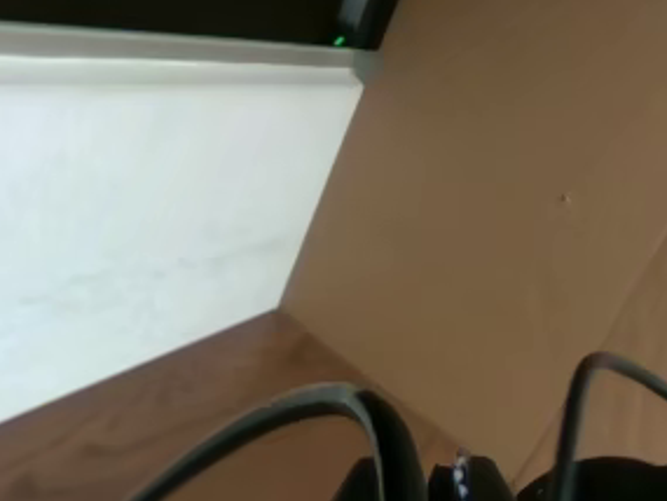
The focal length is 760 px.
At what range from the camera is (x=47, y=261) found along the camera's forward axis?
2.309 feet

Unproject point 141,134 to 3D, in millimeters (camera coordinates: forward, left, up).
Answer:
(707, 170, 105)

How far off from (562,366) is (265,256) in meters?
0.41

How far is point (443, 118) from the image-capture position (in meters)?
0.91

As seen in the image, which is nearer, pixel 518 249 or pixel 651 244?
pixel 651 244

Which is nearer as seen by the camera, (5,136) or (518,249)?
(5,136)

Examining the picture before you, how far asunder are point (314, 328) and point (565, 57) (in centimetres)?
51.2

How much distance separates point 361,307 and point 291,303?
11.9cm

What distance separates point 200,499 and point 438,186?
445mm

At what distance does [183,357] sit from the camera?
37.88 inches

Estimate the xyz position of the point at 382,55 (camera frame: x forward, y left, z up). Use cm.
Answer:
(94.1, -6.3, 24.3)

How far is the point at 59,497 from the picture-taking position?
0.72m

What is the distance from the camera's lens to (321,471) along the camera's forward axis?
890mm

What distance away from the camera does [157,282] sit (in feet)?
2.80

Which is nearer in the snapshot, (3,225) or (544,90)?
(3,225)

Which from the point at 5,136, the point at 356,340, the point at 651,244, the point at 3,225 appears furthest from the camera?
the point at 356,340

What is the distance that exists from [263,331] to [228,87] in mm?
406

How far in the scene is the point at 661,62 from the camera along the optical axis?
757 millimetres

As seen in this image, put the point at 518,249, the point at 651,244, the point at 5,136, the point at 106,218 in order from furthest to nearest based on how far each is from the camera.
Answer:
1. the point at 518,249
2. the point at 651,244
3. the point at 106,218
4. the point at 5,136

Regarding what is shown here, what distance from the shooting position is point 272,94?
83.3 cm

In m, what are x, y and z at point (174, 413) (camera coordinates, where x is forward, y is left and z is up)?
(0.871, 0.172, -0.179)

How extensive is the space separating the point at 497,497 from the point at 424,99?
87.1cm

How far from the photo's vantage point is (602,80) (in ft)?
2.61
